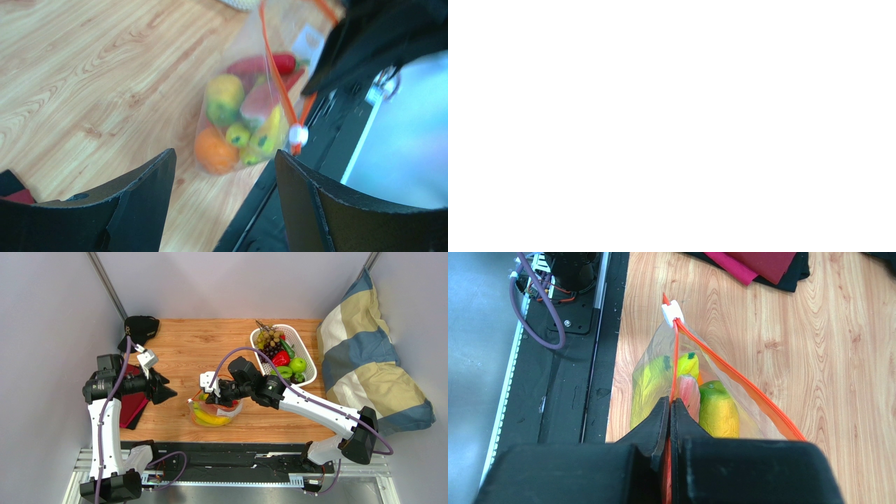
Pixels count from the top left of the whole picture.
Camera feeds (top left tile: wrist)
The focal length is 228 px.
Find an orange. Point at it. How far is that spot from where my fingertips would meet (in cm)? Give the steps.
Where the fingertips would meet: at (226, 156), depth ≈ 14.9 cm
Orange: at (214, 153), depth ≈ 31.9 cm
Ahead = object depth - fingertip depth = 31.9 - 14.9 = 17.0 cm
Right of the fingertips ≈ -1.7 cm
Down from the fingertips ≈ 1.6 cm
Straight-line distance = √(ahead² + right² + down²) = √(17.0² + (-1.7)² + 1.6²) = 17.2 cm
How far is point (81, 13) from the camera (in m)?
0.43
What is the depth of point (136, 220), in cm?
8.4
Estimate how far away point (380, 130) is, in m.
0.56
